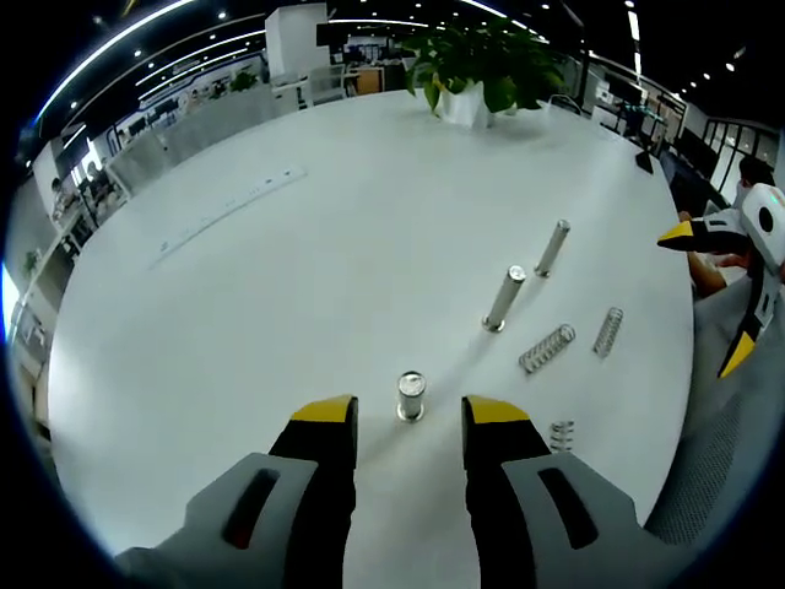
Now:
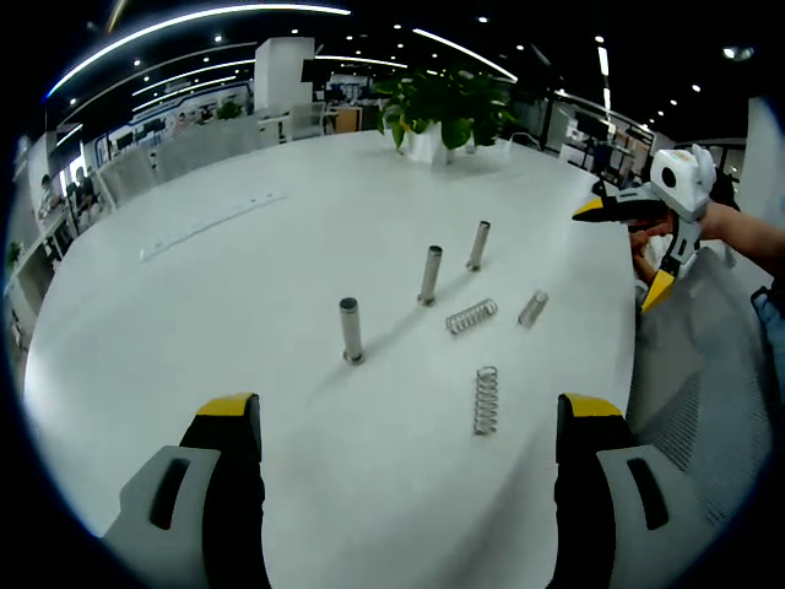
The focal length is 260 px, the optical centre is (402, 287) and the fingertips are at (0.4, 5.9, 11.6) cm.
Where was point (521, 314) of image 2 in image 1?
[597, 341]
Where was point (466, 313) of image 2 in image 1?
[542, 347]
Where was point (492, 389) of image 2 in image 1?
[567, 443]
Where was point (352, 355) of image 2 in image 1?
[409, 414]
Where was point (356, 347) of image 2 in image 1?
[414, 409]
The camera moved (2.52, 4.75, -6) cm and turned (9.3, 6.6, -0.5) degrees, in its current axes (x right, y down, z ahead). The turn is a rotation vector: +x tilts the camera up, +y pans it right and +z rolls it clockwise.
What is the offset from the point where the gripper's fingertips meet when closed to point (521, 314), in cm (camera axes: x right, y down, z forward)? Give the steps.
Match in image 1: (597, 341)
Lens distortion: too large to triangulate
Estimated depth ≈ 23.4 cm
Right of the camera ≈ 11.6 cm
Down from the camera ≈ 2.7 cm
Offset = (right, down, depth) − fingertips = (11.6, 2.7, 23.4) − (0.4, 5.9, 11.6) = (11.2, -3.2, 11.8) cm
Between the fingers? no
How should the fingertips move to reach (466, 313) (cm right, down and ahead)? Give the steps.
Match in image 1: (542, 347)
Lens distortion: large, but it mostly cancels out here
Without the rotation = (542, 347) rotated by (-9.3, -6.6, 0.5) degrees = (511, 390)
Shift in y = 390 − 313 = 77 px
Pixels from centre = 390 − 287 = 103 px
Depth = (focal length × move down − pixels from centre × move ahead) ÷ shift = (260 × 4.75 − 103 × (-6)) ÷ 77 = (1235 − (-618)) ÷ 77 = 1853 ÷ 77 = 24.1 cm
Right of the camera ≈ 6.1 cm
Down from the camera ≈ 2.5 cm
Offset = (right, down, depth) − fingertips = (6.1, 2.5, 24.1) − (0.4, 5.9, 11.6) = (5.7, -3.4, 12.5) cm
Between the fingers? no
